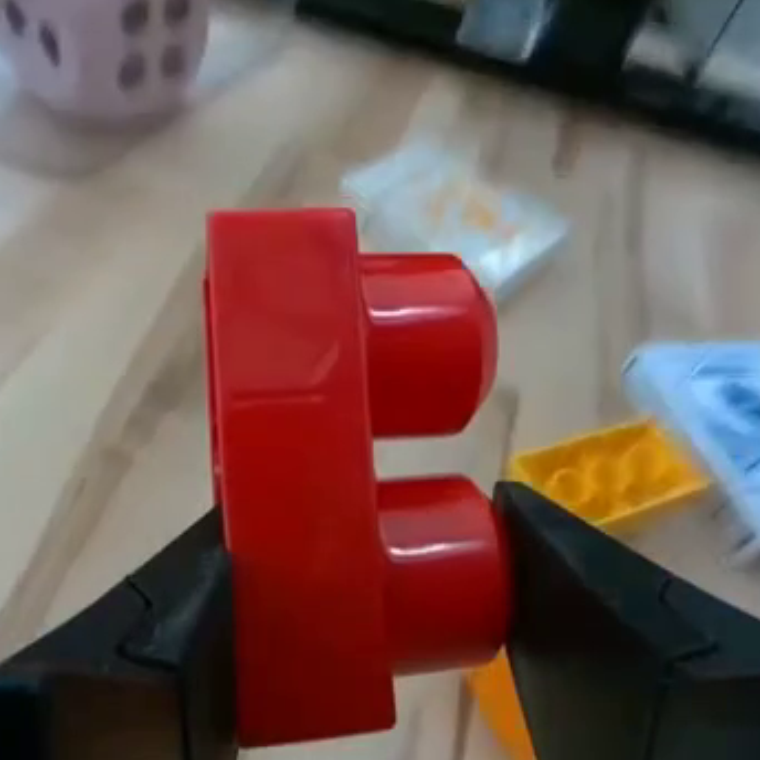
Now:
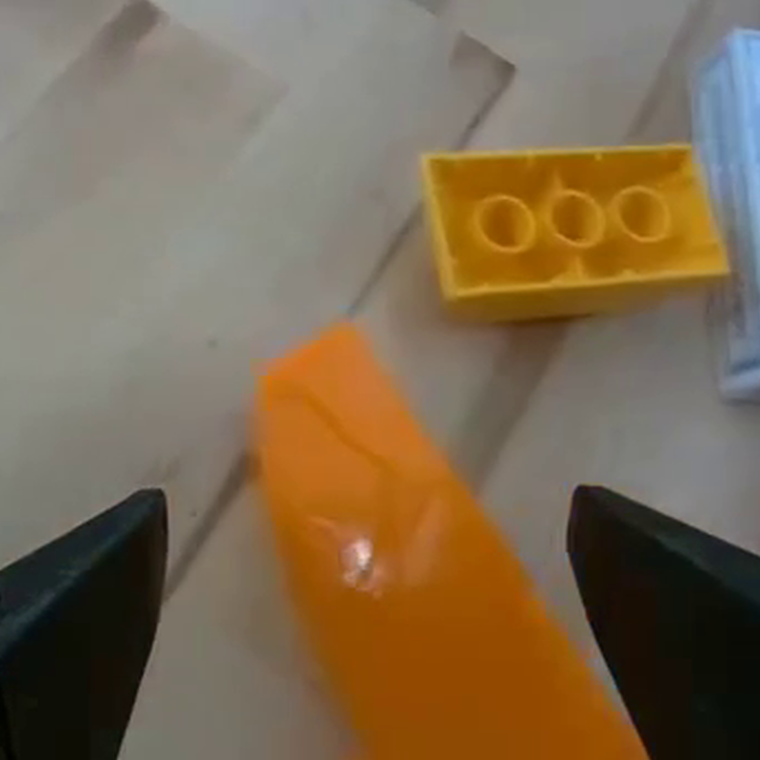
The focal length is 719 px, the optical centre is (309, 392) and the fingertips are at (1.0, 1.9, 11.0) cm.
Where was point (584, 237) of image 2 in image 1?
[616, 484]
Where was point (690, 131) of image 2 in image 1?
[638, 411]
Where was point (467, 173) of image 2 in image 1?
[538, 461]
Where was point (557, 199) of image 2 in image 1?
[592, 466]
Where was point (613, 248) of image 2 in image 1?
[635, 487]
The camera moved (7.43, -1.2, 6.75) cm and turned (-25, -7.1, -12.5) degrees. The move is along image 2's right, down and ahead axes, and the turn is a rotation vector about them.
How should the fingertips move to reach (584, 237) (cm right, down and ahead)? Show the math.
In image 1: (616, 484)
Lens distortion: small
Corrected for the turn = (616, 484) rotated by (25, 7.1, 12.5) degrees = (742, 243)
Shift in x = 742 - 584 = 158 px
Pixels from centre = 742 - 309 = 433 px
Depth = (focal length * move right - pixels from centre * move ahead) / shift = (719 * 7.43 - 433 * 6.75) / 158 = (5342.17 - 2922.75) / 158 = 2419.42 / 158 = 15.3 cm
Right of the camera = (x - centre x) * depth / focal length = (584 - 309) * 15.3 / 719 = 5.9 cm
Down from the camera = (y - centre y) * depth / focal length = (237 - 392) * 15.3 / 719 = -3.3 cm
Offset = (right, down, depth) - fingertips = (5.9, -3.3, 15.3) - (1.0, 1.9, 11.0) = (4.9, -5.2, 4.3) cm
Between the fingers? no
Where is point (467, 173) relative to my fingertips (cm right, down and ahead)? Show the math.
In image 1: (538, 461)
Lens distortion: small
Corrected for the turn = (538, 461) rotated by (25, 7.1, 12.5) degrees = (667, 200)
Shift in x = 667 - 467 = 200 px
Pixels from centre = 667 - 309 = 358 px
Depth = (focal length * move right - pixels from centre * move ahead) / shift = (719 * 7.43 - 358 * 6.75) / 200 = (5342.17 - 2416.5) / 200 = 2925.67 / 200 = 14.6 cm
Right of the camera = (x - centre x) * depth / focal length = (467 - 309) * 14.6 / 719 = 3.2 cm
Down from the camera = (y - centre y) * depth / focal length = (173 - 392) * 14.6 / 719 = -4.4 cm
Offset = (right, down, depth) - fingertips = (3.2, -4.4, 14.6) - (1.0, 1.9, 11.0) = (2.2, -6.3, 3.6) cm
Between the fingers? no
